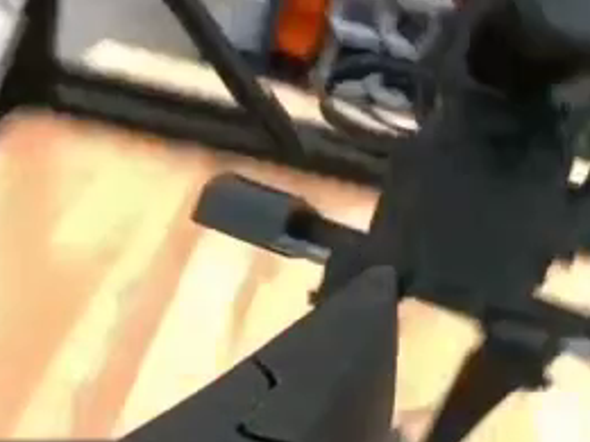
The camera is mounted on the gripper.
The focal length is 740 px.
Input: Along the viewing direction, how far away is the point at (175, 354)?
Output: 45.3 centimetres
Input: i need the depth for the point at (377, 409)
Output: 8.9 centimetres
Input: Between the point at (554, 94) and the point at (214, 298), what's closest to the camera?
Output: the point at (554, 94)
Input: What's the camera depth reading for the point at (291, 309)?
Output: 50.7 centimetres
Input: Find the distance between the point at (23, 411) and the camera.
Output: 40.3 centimetres
